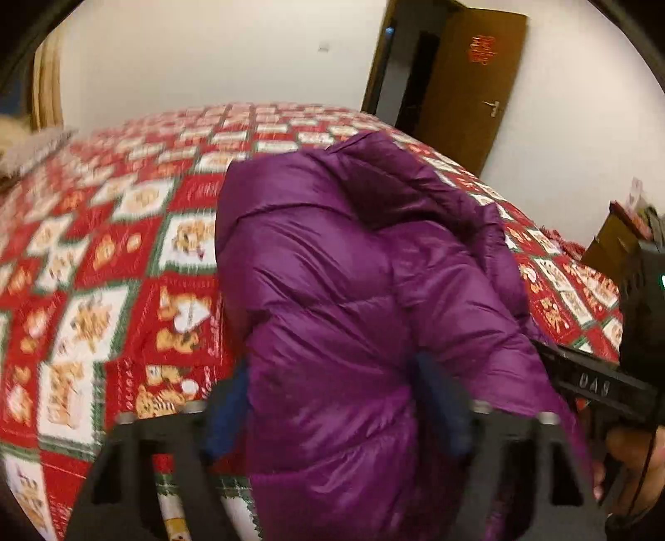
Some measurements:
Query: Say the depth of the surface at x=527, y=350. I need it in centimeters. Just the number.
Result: 10.9
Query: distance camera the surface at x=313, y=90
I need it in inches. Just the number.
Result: 62.9
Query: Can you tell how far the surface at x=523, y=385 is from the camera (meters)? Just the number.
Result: 0.095
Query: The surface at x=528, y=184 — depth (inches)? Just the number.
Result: 57.1
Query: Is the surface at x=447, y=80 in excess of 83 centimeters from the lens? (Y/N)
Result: Y
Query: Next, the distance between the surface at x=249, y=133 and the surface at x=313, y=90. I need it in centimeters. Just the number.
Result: 165.1
